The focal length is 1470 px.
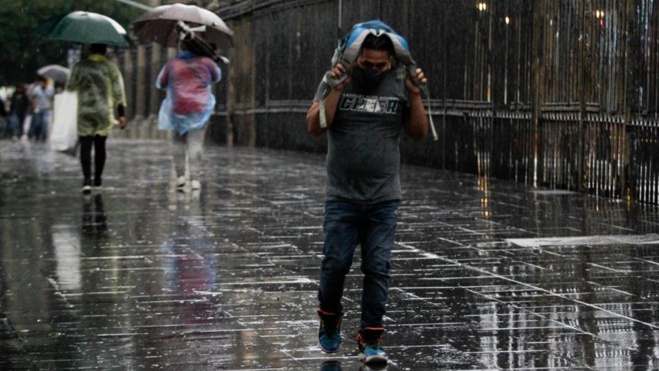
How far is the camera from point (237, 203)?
15.2 m

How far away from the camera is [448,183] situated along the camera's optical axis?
59.5ft

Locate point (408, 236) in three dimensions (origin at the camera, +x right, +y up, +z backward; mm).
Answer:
(635, -413, -11883)

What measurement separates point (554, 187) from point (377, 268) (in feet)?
34.4

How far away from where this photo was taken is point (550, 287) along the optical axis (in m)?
8.94

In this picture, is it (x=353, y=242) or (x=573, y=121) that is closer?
(x=353, y=242)

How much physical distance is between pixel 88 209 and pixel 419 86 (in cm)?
837

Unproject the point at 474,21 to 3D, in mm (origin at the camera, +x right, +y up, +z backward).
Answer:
(1939, 2186, -19641)

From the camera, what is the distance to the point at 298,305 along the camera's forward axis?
834cm

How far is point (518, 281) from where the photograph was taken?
921cm

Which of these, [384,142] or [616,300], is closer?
[384,142]

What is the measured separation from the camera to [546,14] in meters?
17.2

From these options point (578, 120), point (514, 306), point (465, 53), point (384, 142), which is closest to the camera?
point (384, 142)

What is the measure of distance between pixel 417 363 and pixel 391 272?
10.3ft

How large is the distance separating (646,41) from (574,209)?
1.85 meters

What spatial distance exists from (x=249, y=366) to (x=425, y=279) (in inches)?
119

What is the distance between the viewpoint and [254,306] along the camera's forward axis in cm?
830

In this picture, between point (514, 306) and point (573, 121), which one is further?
point (573, 121)

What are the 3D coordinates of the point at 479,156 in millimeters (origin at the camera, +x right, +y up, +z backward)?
(1981, 385, -19422)

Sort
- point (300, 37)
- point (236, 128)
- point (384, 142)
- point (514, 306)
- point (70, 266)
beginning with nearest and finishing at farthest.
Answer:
point (384, 142) → point (514, 306) → point (70, 266) → point (300, 37) → point (236, 128)

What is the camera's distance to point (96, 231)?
12.4 meters

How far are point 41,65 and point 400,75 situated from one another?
50995 mm

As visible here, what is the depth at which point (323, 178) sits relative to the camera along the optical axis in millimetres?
19219
